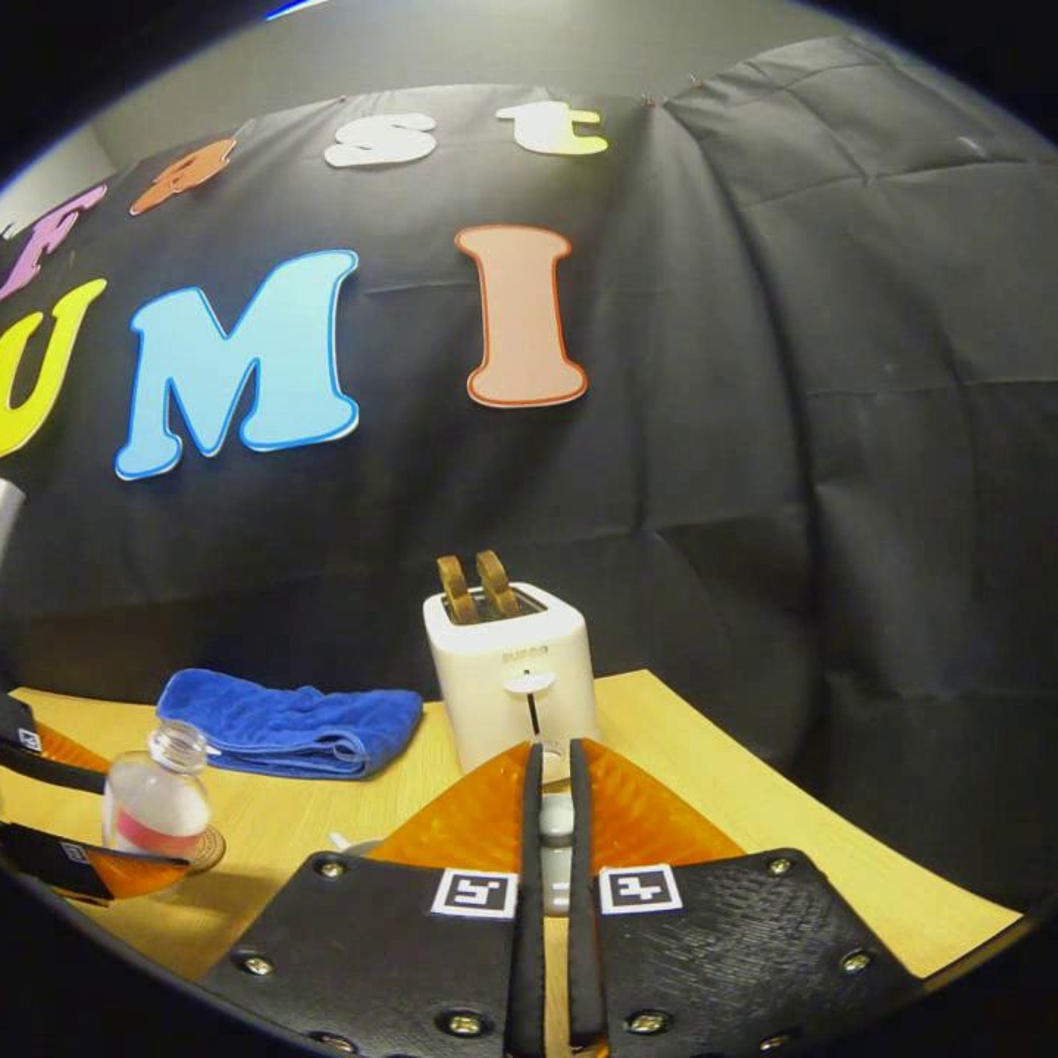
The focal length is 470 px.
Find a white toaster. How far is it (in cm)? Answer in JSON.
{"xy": [512, 659], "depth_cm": 34.3}
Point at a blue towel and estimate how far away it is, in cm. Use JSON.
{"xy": [303, 732], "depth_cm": 41.6}
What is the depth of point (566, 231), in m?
0.56
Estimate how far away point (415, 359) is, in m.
0.52
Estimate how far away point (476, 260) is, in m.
0.53
